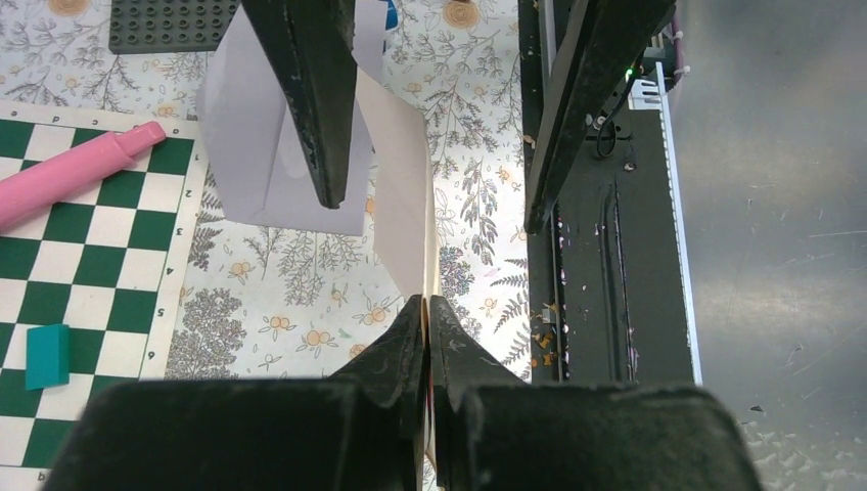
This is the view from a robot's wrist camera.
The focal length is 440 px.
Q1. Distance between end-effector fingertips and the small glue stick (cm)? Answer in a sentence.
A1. The small glue stick sits 39.5 cm from the gripper's fingertips.

